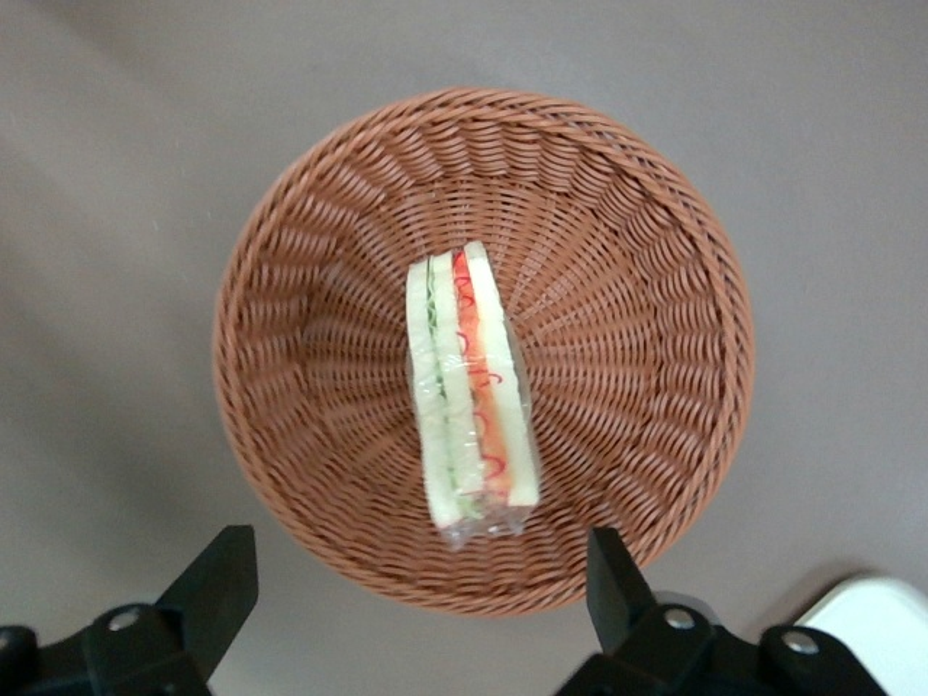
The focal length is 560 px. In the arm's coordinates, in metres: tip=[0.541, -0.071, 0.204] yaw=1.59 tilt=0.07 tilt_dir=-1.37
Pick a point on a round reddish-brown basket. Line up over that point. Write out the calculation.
Round reddish-brown basket: at (619, 282)
Going straight down, the gripper lands at: (452, 437)
Gap right in the picture ≈ 0.090 m
Gap up in the picture ≈ 0.064 m
Picture right, in the arm's axes = (cos(yaw), sin(yaw)) = (cos(1.59), sin(1.59)) = (-0.019, 1.000)
Picture up, in the arm's axes = (-sin(yaw), cos(yaw)) = (-1.000, -0.019)
Move = gap right × picture right + gap up × picture up = 0.090 × (-0.019, 1.000) + 0.064 × (-1.000, -0.019) = (-0.066, 0.089) m
Target = tip + move = (0.541, -0.071) + (-0.066, 0.089) = (0.475, 0.018) m
Distance to move = √((-0.066)² + 0.089²) = 0.111 m
Already lined up (within 0.02 m)? 0.111 ≥ 0.02, so no
